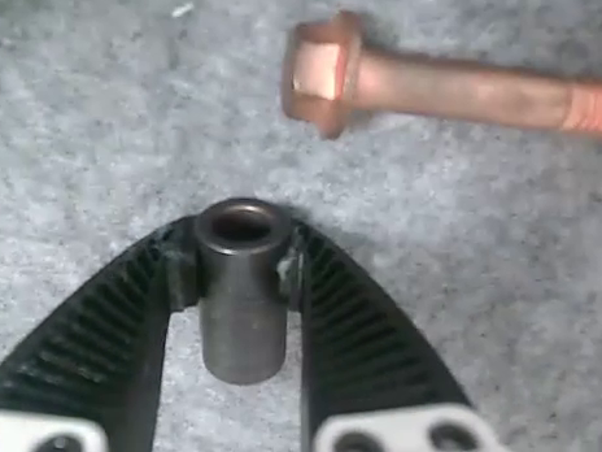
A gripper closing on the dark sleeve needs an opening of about 18 mm.
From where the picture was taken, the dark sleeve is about 113 mm away.
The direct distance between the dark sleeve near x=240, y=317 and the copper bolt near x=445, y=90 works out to 57 mm.
